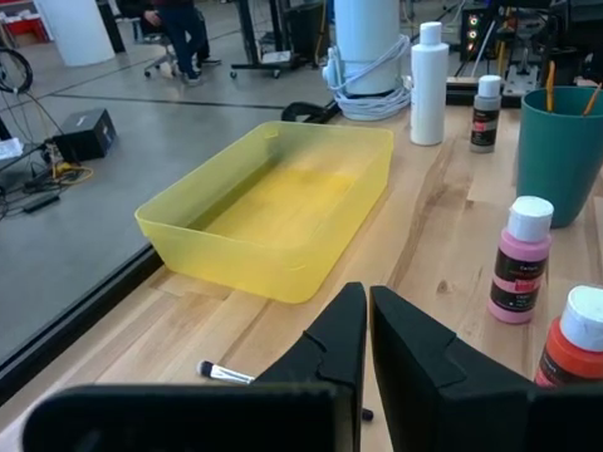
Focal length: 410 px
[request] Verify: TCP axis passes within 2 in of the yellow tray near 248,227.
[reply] No
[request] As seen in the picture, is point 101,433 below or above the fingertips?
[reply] Below
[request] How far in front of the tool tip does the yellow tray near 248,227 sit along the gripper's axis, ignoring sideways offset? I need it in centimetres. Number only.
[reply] 34.1
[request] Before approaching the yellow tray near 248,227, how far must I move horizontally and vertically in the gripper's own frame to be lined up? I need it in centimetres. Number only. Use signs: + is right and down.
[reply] (-10.4, 10.1)
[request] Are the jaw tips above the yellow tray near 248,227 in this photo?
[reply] No
